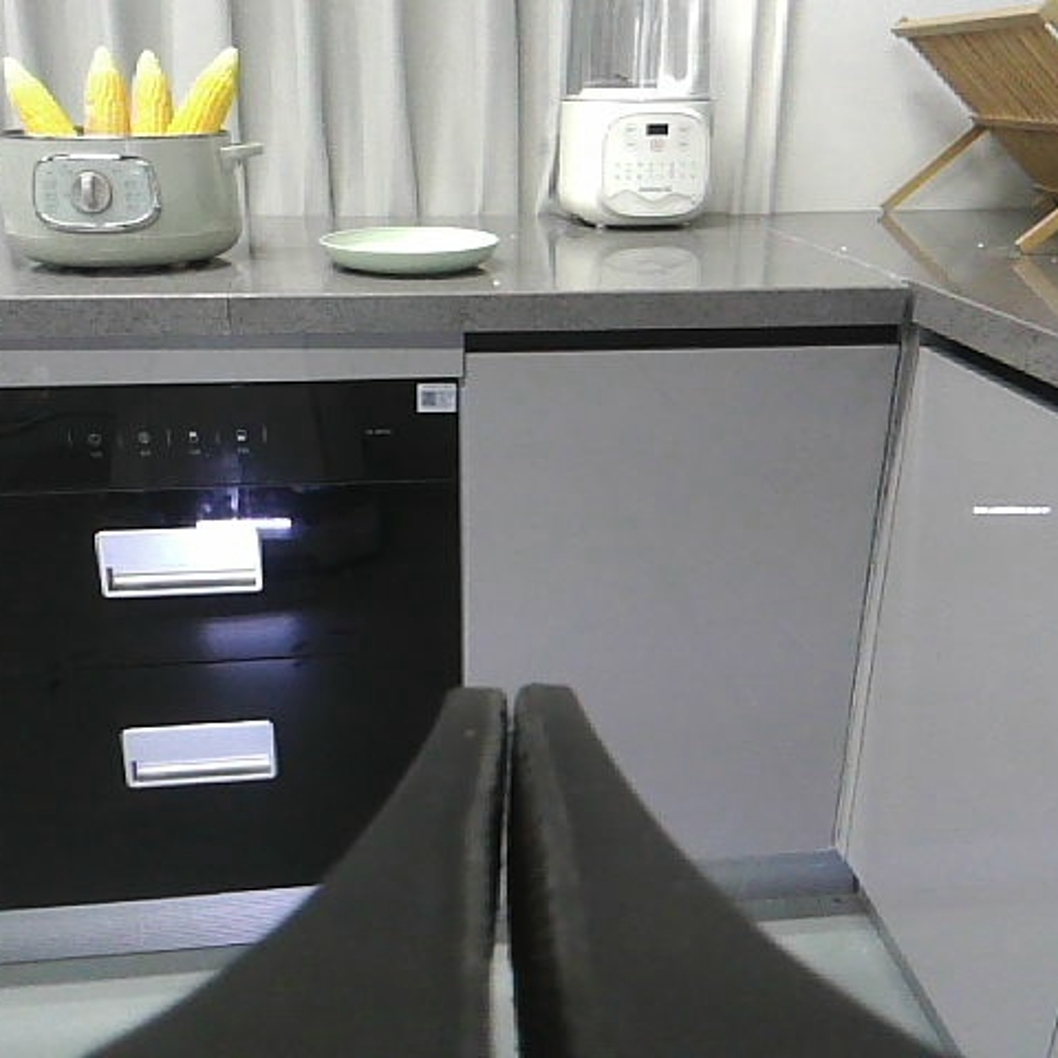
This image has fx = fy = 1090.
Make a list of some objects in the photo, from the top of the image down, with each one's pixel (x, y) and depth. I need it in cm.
yellow corn cob: [106, 100]; 124.4 cm
yellow corn cob: [34, 104]; 118.9 cm
yellow corn cob: [206, 106]; 119.3 cm
white blender: [635, 109]; 141.7 cm
yellow corn cob: [153, 109]; 125.2 cm

